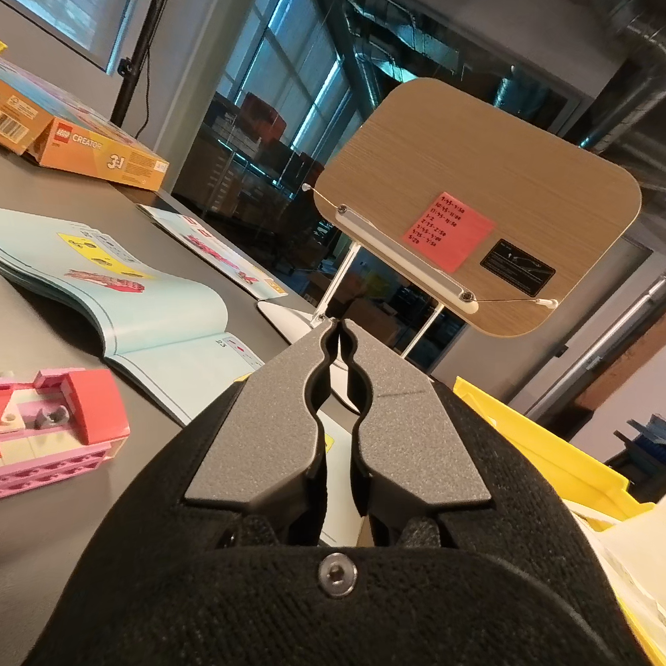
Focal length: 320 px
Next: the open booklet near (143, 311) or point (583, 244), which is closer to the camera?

open booklet near (143, 311)

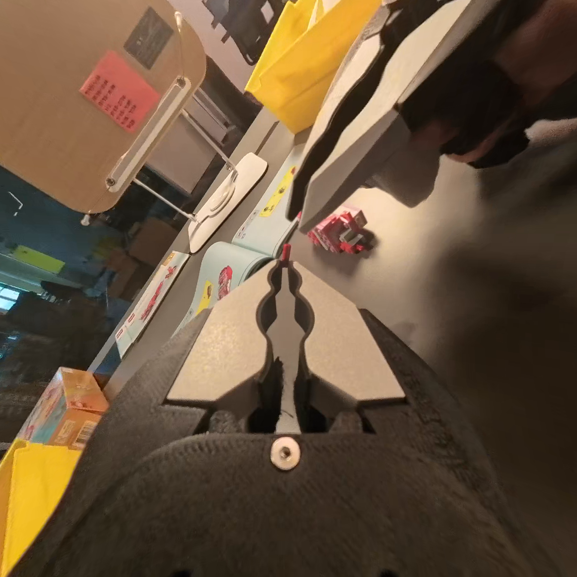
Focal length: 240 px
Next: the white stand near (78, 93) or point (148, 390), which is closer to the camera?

point (148, 390)

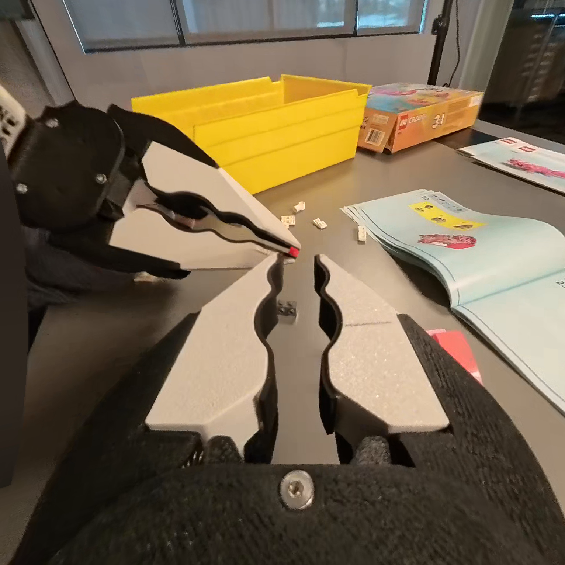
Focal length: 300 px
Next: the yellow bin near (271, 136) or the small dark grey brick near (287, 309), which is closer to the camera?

small dark grey brick

